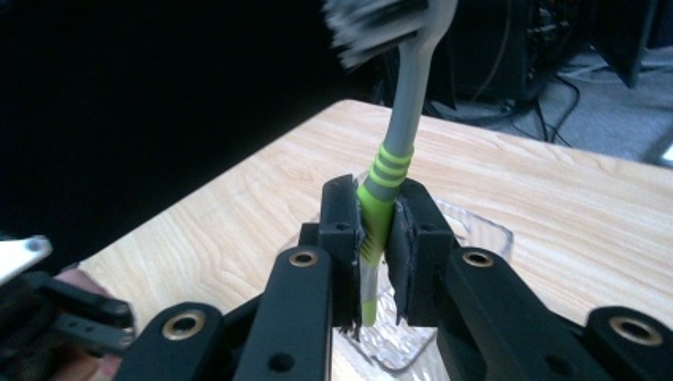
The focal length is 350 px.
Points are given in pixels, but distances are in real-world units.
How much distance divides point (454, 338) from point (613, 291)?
0.253m

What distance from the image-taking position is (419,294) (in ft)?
0.260

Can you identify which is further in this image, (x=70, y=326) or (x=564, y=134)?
(x=564, y=134)

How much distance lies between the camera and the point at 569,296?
0.253m

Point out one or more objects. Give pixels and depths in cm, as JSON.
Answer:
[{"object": "green handle", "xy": [375, 208], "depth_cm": 9.2}]

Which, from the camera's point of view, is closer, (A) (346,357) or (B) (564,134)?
(A) (346,357)

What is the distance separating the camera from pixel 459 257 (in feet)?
0.234

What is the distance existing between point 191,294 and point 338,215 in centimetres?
34.3

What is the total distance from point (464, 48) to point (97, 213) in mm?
1502

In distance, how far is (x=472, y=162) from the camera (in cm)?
40.5

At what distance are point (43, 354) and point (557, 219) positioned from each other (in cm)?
40.2

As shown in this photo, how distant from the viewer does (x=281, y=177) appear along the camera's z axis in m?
0.504

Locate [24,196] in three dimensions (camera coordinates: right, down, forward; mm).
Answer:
(-586, 11, 644)

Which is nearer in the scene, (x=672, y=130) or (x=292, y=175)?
(x=292, y=175)

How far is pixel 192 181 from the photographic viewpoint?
0.831 m

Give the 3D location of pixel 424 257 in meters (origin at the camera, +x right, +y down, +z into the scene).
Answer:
(0.020, 0.015, 0.076)

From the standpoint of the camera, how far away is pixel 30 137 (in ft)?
2.051

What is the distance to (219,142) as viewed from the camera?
85.0cm
